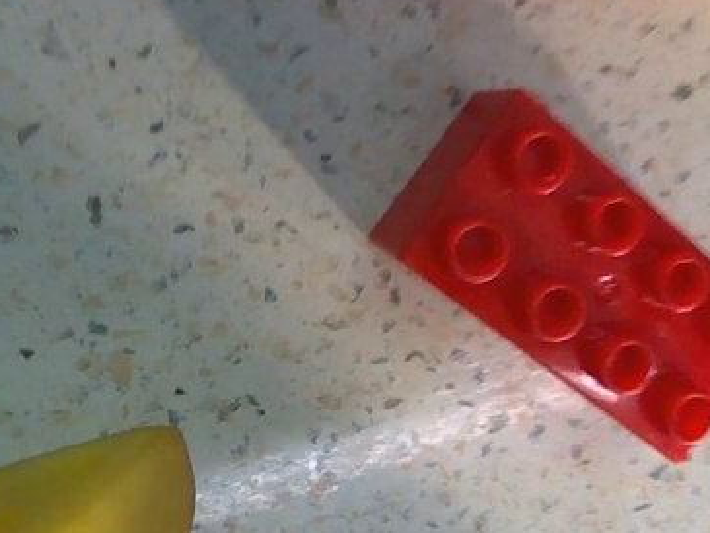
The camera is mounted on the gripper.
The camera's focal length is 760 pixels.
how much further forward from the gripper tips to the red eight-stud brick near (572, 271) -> About 32 millimetres.
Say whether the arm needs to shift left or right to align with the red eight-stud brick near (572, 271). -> Right.
